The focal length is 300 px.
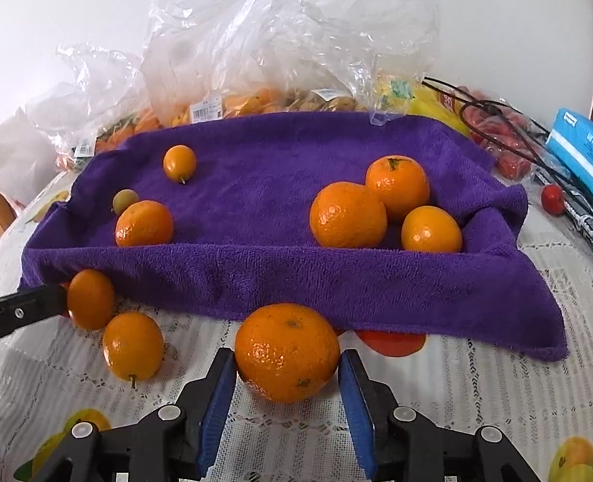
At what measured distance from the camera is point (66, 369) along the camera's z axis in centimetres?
12.9

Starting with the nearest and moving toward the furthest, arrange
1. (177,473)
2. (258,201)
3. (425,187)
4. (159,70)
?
(177,473), (425,187), (258,201), (159,70)

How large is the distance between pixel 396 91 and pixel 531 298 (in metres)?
0.27

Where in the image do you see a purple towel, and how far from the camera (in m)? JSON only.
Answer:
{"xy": [283, 266], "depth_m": 0.131}

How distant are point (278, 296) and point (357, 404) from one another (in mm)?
67

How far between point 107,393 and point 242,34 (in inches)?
13.47

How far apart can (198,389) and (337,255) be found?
0.08 meters

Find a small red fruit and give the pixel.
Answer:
(552, 197)

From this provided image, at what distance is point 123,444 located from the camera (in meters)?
0.06

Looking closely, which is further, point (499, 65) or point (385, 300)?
point (499, 65)

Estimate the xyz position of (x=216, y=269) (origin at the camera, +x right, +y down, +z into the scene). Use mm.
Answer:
(-38, 13, 137)

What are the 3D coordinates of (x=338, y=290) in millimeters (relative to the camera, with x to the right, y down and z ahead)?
(19, 22, 131)

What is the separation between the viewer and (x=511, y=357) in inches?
4.53

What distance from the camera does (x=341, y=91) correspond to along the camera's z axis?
329 mm

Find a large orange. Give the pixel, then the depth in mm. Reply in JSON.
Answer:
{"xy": [287, 351], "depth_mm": 98}

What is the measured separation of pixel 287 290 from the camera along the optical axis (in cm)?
13.6

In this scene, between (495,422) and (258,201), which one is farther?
(258,201)

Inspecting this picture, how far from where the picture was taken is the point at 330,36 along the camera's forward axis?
236 millimetres

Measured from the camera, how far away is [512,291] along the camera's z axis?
0.11m

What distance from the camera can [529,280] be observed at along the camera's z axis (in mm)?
110
